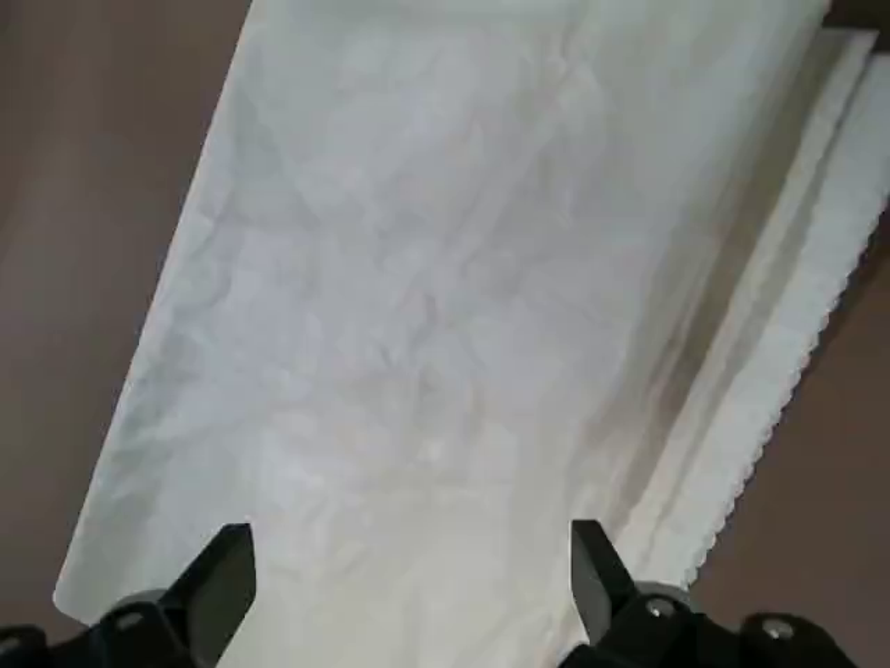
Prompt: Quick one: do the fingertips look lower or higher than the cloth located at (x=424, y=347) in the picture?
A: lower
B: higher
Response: A: lower

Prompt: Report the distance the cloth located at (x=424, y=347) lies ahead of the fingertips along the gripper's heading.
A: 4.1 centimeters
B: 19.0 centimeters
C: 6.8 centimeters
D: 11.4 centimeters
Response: D: 11.4 centimeters

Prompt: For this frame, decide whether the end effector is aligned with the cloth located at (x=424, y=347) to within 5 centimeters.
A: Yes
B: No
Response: A: Yes

